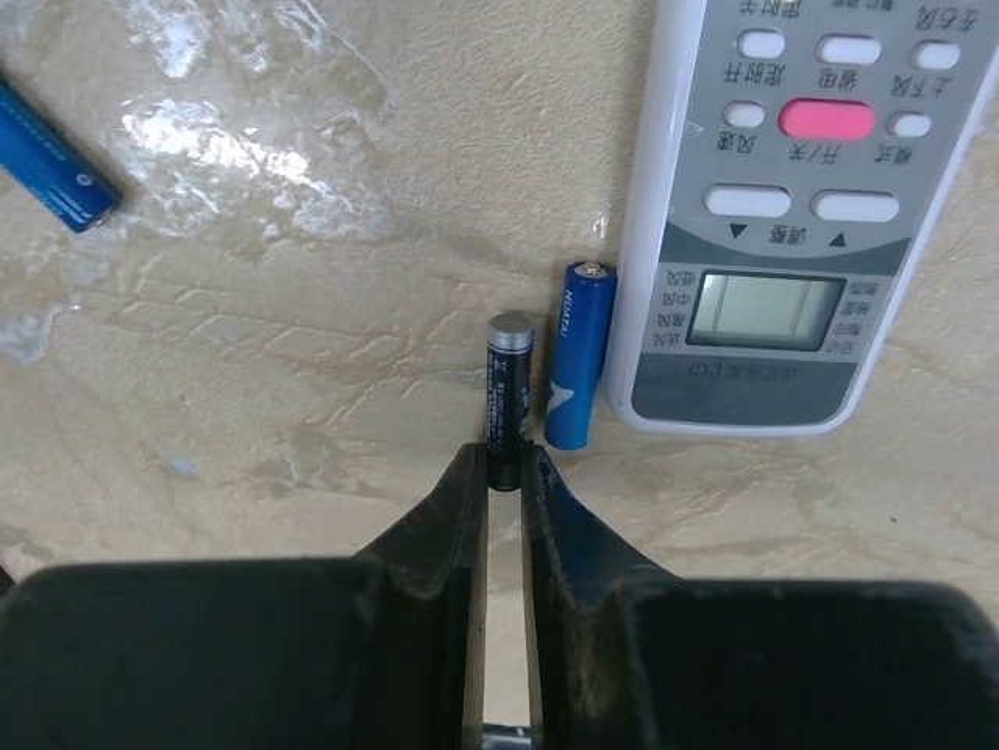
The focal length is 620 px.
Between the claim that the white remote at <806, 132> is further left than the blue battery at <590, 282> and the claim that the blue battery at <590, 282> is further left than the white remote at <806, 132>, which is correct, the second claim or the first claim?
A. the second claim
B. the first claim
Answer: A.
If I exchange the positions of the blue battery at <590, 282> and the white remote at <806, 132>, which way does the white remote at <806, 132> travel in this photo, left or right?
A. right
B. left
Answer: B.
